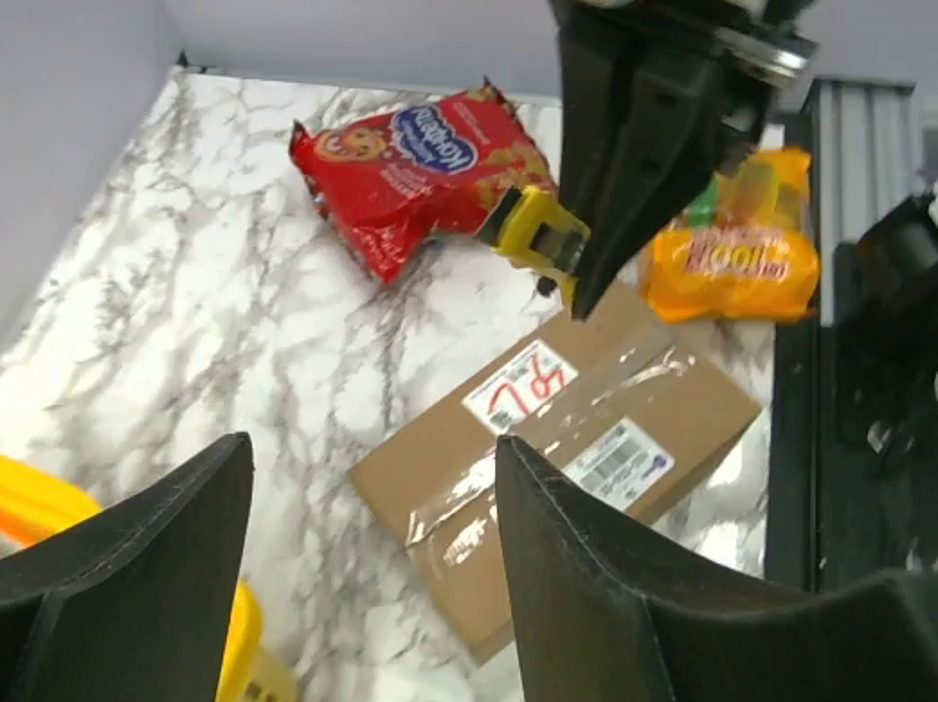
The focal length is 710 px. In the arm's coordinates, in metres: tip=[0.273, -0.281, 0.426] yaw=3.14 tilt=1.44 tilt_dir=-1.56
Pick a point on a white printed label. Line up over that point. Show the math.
White printed label: at (537, 373)
Going straight down, the gripper lands at: (469, 698)
Gap right in the image: about 0.065 m
Gap up in the image: about 0.200 m
Image right, in the arm's axes = (cos(yaw), sin(yaw)) = (cos(3.14), sin(3.14)) = (-1.000, 0.002)
Image up, in the arm's axes = (-sin(yaw), cos(yaw)) = (-0.002, -1.000)
Move = gap right * image right + gap up * image up = 0.065 * (-1.000, 0.002) + 0.200 * (-0.002, -1.000) = (-0.065, -0.200) m
New position = tip + move = (0.273, -0.281) + (-0.065, -0.200) = (0.208, -0.481) m
Length of the move = sqrt((-0.065)^2 + (-0.200)^2) = 0.210 m
Lined up before moving (within 0.02 m)? 0.210 >= 0.02, so no
